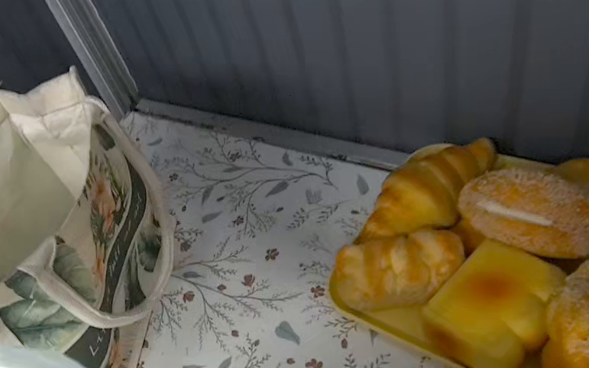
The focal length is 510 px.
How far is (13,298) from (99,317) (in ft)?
0.248

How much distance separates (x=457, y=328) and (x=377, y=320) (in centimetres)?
8.5

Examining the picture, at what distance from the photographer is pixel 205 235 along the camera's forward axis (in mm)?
650

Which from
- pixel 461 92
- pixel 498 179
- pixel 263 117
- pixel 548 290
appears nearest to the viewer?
pixel 548 290

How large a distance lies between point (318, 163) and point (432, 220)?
18.1 centimetres

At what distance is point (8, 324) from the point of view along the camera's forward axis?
0.367m

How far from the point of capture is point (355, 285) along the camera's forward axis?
514 mm

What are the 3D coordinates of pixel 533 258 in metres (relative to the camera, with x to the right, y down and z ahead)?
(0.185, 0.062, 0.480)

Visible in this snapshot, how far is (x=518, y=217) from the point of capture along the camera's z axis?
0.479 meters

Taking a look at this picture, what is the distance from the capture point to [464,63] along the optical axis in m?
0.568

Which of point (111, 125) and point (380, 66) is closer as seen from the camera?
point (111, 125)

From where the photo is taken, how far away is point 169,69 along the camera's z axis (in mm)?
825

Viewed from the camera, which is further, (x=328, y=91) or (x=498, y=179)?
(x=328, y=91)

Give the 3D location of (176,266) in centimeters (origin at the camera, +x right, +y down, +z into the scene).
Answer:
(-14.9, 9.6, 62.8)

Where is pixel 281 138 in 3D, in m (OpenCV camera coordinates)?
(-0.025, -0.054, 0.732)

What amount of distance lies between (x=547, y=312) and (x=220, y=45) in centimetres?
48.6

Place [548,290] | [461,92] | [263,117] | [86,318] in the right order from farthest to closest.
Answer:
[263,117]
[461,92]
[548,290]
[86,318]

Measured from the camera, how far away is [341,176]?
66.1 cm

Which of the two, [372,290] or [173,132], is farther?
[173,132]

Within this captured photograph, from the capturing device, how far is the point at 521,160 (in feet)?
1.981

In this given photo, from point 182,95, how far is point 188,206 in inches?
9.23

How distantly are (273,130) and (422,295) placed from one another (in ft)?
1.091

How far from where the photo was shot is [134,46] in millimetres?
823
